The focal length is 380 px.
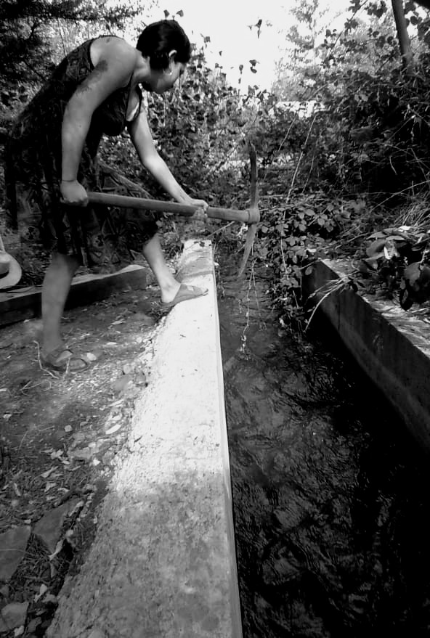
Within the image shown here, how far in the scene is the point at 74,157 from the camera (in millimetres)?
1666

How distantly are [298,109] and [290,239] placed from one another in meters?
1.71

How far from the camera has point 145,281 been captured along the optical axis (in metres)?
3.31

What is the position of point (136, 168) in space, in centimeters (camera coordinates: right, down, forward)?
(-88, -170, 427)

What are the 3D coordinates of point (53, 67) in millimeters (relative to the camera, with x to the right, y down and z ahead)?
(-1489, -2315, 3484)

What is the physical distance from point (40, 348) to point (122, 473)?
128cm

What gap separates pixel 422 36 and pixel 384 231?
2.21 meters

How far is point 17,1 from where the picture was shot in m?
3.06

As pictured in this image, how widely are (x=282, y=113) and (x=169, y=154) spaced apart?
4.28ft

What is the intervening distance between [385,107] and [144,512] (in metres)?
3.73

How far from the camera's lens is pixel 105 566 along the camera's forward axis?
89 centimetres

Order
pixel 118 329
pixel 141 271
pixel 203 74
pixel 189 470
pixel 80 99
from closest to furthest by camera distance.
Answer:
1. pixel 189 470
2. pixel 80 99
3. pixel 118 329
4. pixel 141 271
5. pixel 203 74

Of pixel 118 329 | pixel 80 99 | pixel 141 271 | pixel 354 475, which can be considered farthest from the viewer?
pixel 141 271

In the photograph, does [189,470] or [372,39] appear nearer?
[189,470]

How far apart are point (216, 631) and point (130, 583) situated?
0.22m

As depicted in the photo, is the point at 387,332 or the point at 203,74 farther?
the point at 203,74

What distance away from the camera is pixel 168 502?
105cm

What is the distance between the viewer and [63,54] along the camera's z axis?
3910 millimetres

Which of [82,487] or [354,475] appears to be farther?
[354,475]

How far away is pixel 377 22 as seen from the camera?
1476cm

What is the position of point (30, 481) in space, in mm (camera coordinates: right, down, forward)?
(-641, 565, 1312)

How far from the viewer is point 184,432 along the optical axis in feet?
4.35

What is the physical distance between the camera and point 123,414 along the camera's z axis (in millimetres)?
1646
